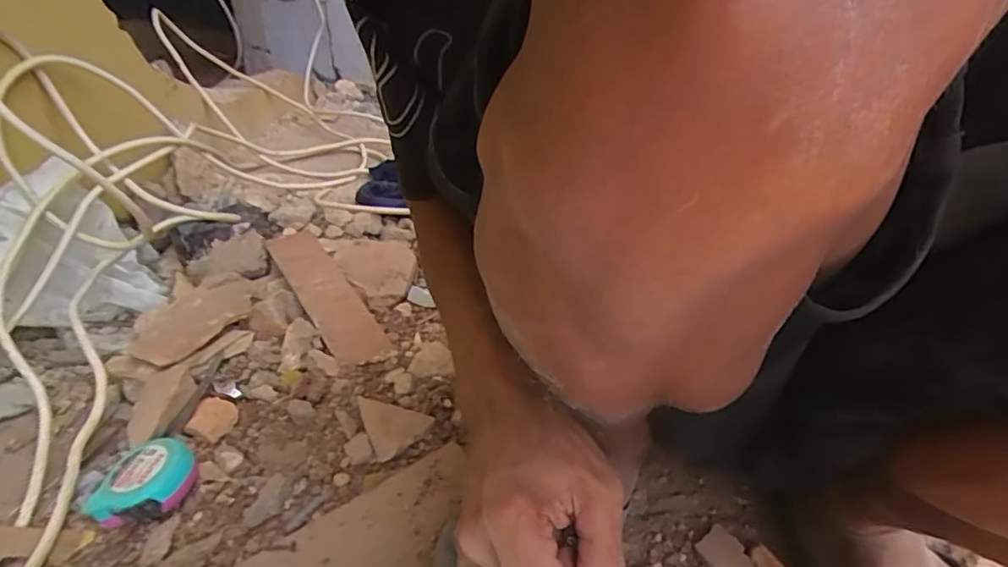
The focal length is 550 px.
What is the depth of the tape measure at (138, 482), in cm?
44.5
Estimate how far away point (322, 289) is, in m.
0.66
